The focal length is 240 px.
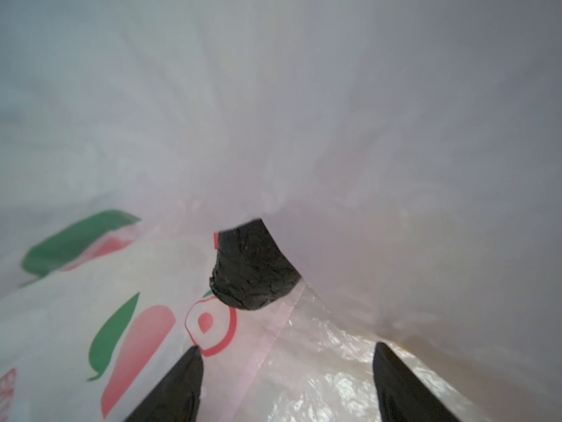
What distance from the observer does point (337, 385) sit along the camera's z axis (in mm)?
154

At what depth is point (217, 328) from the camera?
19.6 centimetres

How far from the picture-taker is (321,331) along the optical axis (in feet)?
0.534

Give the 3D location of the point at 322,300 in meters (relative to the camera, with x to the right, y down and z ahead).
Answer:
(0.029, 0.059, 0.164)

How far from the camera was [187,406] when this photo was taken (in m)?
0.089

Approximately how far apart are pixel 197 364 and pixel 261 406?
108 millimetres

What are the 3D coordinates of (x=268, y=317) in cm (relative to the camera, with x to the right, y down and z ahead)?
(-0.9, 7.6, 17.9)

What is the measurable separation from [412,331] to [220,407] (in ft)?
0.513

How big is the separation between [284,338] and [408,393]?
4.25 inches

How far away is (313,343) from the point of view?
16.4 cm

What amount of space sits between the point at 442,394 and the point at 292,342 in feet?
0.307

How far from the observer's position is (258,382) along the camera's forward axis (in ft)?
0.577

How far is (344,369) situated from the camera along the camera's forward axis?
0.506 ft

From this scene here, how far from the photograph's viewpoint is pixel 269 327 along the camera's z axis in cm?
17.8

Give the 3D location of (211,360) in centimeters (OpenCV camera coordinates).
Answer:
(-5.8, 11.6, 19.4)

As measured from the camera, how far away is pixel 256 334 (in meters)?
0.181
